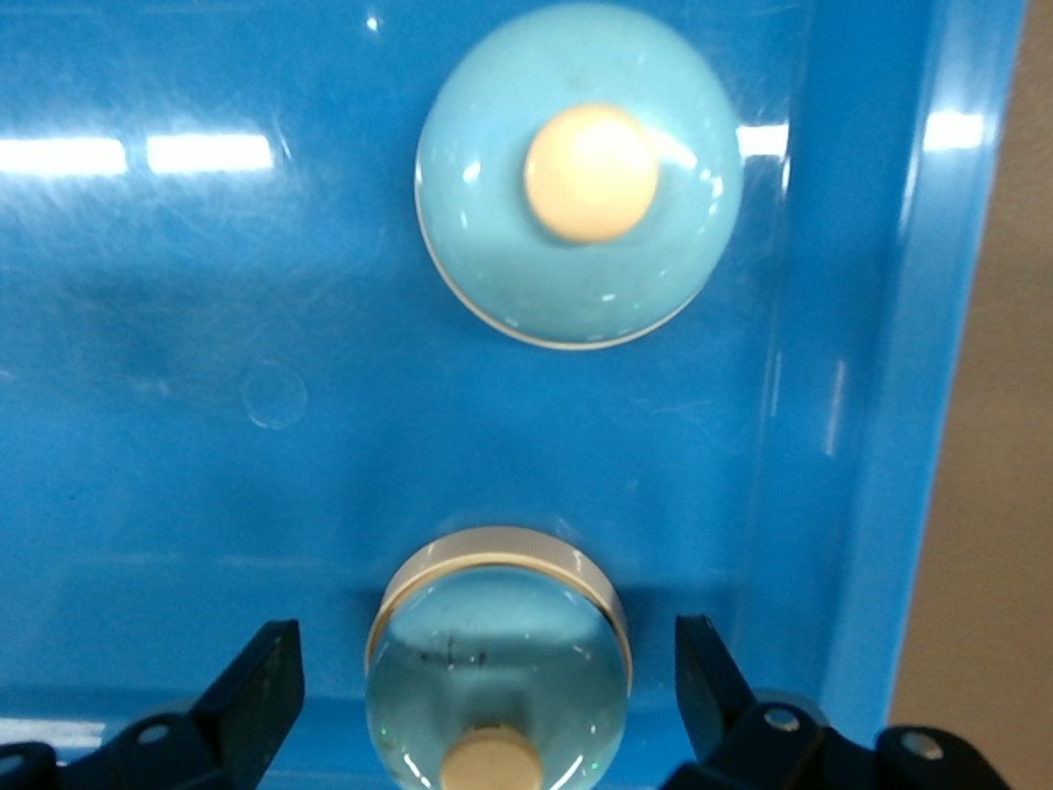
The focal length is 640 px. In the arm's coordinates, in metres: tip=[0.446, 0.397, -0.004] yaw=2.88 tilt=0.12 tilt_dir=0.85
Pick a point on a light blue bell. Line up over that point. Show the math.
Light blue bell: at (499, 657)
Spot straight below the gripper: (488, 629)
Error right in the picture ≈ 0.006 m
Error up in the picture ≈ 0.015 m, ignoring height (the point only appears below the landing spot because of the viewpoint)
Picture right, in the arm's axes = (cos(yaw), sin(yaw)) = (cos(2.88), sin(2.88)) = (-0.966, 0.259)
Picture up, in the arm's axes = (-sin(yaw), cos(yaw)) = (-0.259, -0.966)
Move = error right × picture right + error up × picture up = 0.006 × (-0.966, 0.259) + 0.015 × (-0.259, -0.966) = (-0.010, -0.013) m
New position = tip + move = (0.446, 0.397) + (-0.010, -0.013) = (0.436, 0.384) m
Length of the move = √((-0.010)² + (-0.013)²) = 0.016 m
Lined up to begin with (within 0.02 m)? 0.016 < 0.02, so yes
